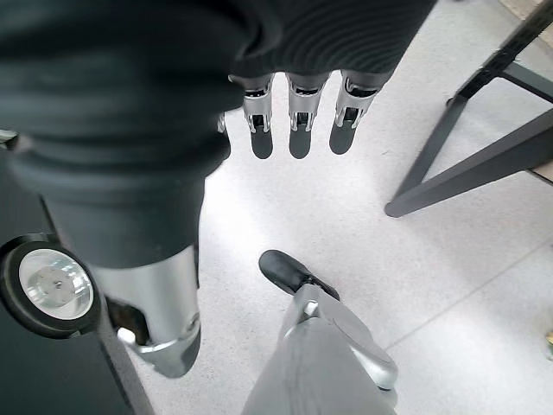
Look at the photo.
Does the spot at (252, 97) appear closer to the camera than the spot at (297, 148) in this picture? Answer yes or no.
Yes.
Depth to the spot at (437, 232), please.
Around 59.1 centimeters.
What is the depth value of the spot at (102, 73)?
Around 4.2 centimeters.
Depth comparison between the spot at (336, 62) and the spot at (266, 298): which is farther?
The spot at (266, 298).
